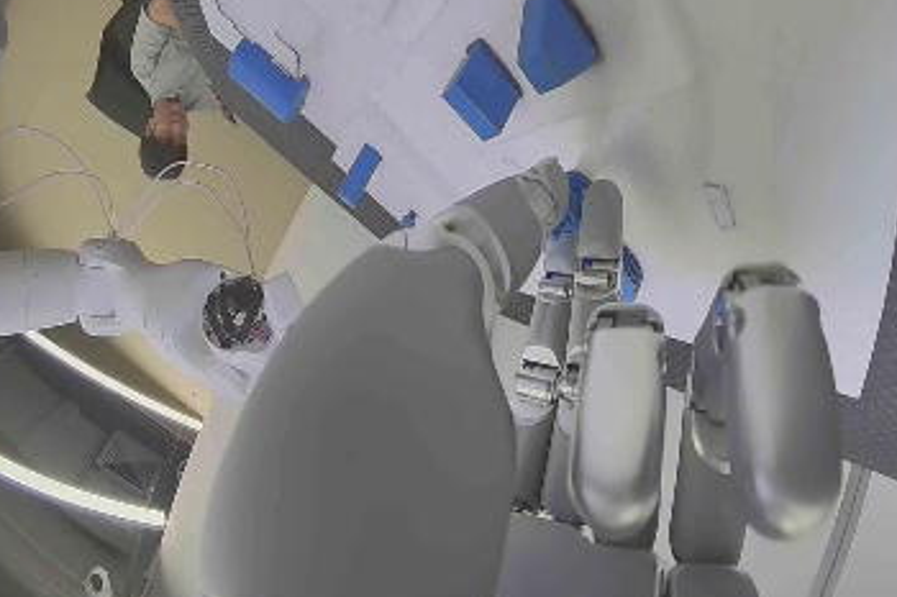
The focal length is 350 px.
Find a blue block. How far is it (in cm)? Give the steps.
Pixel: (557, 44)
Endpoints: (526, 4), (573, 75)
Size in the image = sqrt((573 - 526)**2 + (75 - 4)**2) = 85 px
Real size ~ 2.0 cm
Depth = focal length * real size / size in the image = 350 * 2.0 / 85 = 8.2 cm
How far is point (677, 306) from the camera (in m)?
0.179
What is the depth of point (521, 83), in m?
0.111
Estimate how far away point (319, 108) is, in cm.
27.0
